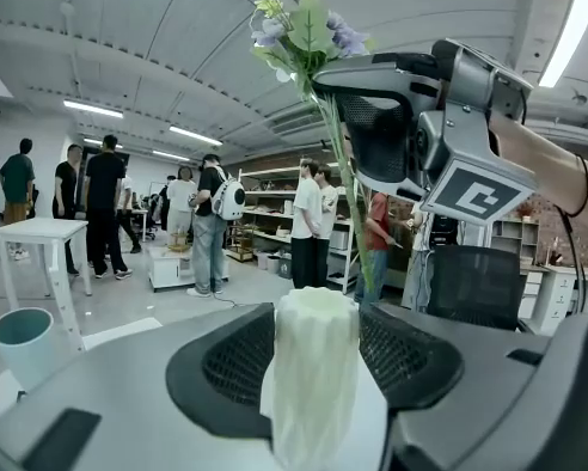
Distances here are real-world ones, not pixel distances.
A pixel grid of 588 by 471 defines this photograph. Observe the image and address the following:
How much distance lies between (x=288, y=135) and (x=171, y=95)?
231.5 centimetres

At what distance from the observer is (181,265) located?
6.516 feet

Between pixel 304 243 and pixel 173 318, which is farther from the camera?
pixel 304 243

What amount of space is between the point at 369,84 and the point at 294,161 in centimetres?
396.2

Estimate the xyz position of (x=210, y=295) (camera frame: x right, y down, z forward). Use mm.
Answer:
(-951, 699, 1993)

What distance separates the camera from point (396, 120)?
119mm

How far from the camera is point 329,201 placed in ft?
6.895

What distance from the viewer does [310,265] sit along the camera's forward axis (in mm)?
2091

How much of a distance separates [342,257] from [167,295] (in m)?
2.364

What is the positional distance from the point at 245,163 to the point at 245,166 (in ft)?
0.367

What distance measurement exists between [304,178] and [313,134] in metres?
1.560

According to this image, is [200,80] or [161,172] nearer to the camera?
[200,80]

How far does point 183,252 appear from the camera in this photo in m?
2.100

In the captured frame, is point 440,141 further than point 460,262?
No

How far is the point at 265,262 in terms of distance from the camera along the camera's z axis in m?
3.118

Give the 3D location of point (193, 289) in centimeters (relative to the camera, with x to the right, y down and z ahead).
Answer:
(-113.9, 62.7, 193.1)

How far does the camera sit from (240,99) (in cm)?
252.8

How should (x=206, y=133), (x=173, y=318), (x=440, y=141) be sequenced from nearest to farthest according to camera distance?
1. (x=440, y=141)
2. (x=173, y=318)
3. (x=206, y=133)

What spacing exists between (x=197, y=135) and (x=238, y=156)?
1784 millimetres

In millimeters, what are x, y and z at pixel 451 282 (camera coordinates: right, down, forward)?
(773, 263, 706)

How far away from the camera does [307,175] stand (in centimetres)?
201.4

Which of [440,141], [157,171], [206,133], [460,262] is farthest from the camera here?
[157,171]

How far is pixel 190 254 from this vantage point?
2117 millimetres
